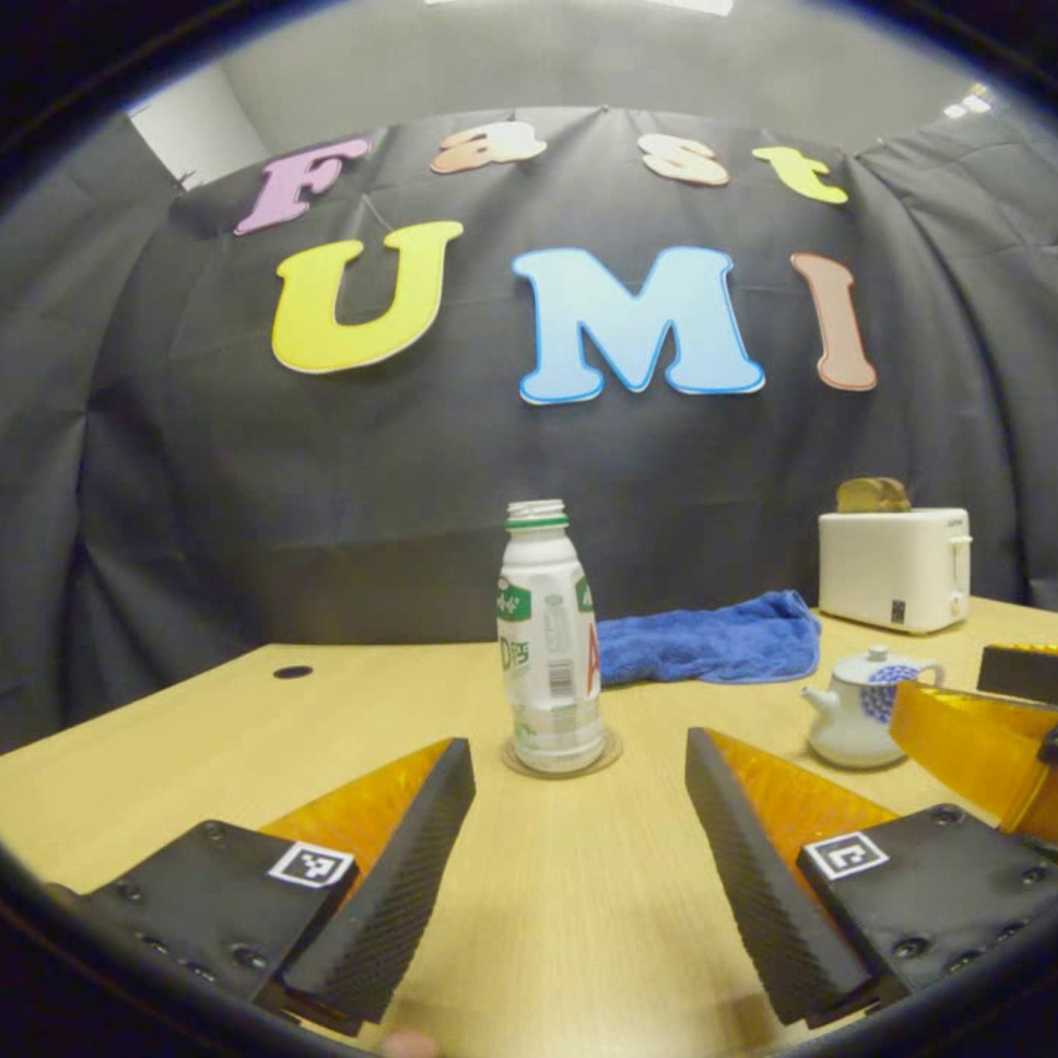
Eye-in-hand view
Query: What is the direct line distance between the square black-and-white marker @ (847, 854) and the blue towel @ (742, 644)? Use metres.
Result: 0.463m
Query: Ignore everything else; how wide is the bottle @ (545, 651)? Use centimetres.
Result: 5.8cm
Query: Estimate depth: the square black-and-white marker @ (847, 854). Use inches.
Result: 2.3in
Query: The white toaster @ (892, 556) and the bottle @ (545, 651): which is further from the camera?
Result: The white toaster
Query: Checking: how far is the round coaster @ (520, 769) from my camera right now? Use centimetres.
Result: 30.7cm
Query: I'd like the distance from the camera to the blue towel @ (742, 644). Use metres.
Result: 0.497m
